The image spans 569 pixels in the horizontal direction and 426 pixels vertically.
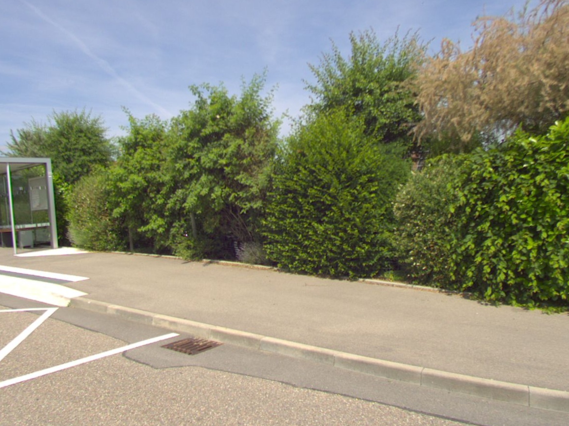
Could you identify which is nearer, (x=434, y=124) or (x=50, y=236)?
(x=434, y=124)

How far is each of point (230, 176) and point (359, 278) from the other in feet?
10.1

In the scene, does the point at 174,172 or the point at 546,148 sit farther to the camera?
the point at 174,172

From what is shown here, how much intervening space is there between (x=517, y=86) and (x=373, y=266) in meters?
3.30

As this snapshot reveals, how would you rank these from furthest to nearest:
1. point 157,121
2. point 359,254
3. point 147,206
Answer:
1. point 157,121
2. point 147,206
3. point 359,254

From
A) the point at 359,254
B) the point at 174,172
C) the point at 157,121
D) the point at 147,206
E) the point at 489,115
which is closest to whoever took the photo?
the point at 489,115

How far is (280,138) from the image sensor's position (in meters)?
9.48

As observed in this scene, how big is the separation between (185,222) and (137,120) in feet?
8.99

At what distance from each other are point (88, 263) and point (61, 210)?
4.76 metres

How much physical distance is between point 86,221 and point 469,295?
396 inches

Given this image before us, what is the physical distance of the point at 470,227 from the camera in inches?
270

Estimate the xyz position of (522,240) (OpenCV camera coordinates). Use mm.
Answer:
(3052, 345, 6519)

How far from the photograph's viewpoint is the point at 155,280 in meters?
8.22

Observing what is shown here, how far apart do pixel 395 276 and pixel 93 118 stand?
12.6 metres

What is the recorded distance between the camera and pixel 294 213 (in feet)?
28.5

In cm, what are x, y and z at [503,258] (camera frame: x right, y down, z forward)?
(286, 59, 664)

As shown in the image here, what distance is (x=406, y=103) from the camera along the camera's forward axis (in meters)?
9.55

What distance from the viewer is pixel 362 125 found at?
9.30 metres

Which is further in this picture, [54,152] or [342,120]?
[54,152]

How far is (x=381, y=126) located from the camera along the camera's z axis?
954 centimetres

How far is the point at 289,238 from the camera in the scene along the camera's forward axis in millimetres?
8777

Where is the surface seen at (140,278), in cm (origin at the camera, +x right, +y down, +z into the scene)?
(-256, 113, 845)

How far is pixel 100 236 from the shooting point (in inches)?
491
